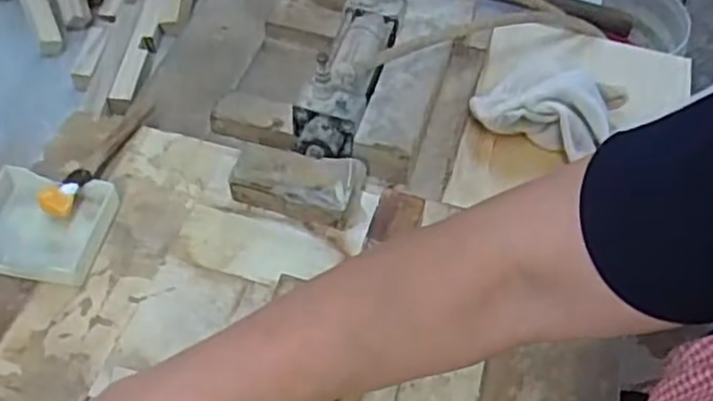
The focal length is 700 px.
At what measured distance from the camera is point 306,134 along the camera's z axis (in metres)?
0.485

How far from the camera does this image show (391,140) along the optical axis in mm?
487

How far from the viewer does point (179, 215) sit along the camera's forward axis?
464 mm

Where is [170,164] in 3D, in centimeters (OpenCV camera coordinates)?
(-12.9, -2.4, 49.3)

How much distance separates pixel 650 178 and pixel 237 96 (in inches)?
12.91

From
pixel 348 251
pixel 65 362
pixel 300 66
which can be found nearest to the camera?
pixel 65 362

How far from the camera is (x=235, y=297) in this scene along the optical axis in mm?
424

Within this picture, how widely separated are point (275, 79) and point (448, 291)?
32.6cm

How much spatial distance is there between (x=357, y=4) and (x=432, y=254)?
30.5cm

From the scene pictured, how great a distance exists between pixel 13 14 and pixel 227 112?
0.863 feet

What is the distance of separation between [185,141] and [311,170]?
0.346ft

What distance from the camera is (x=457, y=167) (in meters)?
0.519

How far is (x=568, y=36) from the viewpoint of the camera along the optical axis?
63.0 cm

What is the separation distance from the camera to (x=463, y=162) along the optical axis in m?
0.524

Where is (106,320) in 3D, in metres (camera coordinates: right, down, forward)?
(-0.149, 0.072, 0.416)

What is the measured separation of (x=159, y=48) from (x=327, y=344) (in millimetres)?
412

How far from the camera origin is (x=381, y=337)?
29.9cm

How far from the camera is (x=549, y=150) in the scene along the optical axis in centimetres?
54.0

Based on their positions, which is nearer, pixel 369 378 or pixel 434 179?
pixel 369 378

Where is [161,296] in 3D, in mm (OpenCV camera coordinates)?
(-118, 59, 424)

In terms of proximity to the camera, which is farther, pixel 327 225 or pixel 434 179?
pixel 434 179

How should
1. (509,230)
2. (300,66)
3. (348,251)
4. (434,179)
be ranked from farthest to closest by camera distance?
(300,66)
(434,179)
(348,251)
(509,230)

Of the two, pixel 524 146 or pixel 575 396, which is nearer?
pixel 575 396
